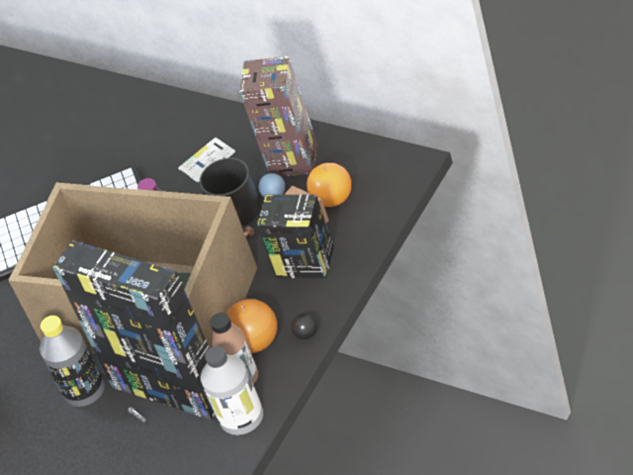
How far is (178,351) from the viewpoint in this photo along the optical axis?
116.79 inches

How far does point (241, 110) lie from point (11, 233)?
443 millimetres

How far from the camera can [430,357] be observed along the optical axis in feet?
13.652

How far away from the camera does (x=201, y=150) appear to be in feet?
11.376

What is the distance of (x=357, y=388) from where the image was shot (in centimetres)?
425.6

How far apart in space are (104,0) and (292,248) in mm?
812

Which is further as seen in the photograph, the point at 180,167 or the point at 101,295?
the point at 180,167

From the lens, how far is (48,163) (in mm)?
3531

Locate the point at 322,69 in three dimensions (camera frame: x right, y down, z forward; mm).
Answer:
(11, -292, 3589)

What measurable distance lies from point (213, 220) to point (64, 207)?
0.251 meters

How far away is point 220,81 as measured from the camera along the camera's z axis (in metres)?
3.774

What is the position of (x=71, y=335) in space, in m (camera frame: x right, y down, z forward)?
(-0.367, 0.147, 3.083)

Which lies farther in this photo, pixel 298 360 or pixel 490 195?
pixel 490 195

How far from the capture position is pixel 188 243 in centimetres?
325.2

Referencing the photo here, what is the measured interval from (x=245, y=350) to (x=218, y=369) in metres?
0.106

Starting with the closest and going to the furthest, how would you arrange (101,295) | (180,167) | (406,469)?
1. (101,295)
2. (180,167)
3. (406,469)

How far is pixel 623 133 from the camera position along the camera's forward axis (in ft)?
14.945
